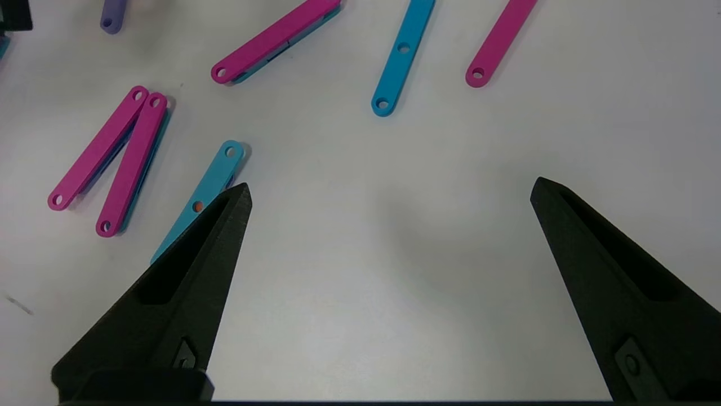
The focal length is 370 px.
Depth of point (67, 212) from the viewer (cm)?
roughly 31.9 centimeters

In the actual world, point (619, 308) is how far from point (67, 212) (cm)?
roughly 39.7 centimeters

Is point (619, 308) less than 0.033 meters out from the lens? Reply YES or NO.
NO

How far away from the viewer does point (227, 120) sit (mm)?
roughly 312 millimeters

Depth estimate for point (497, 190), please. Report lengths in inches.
roughly 10.3 inches

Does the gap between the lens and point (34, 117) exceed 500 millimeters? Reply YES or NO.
NO

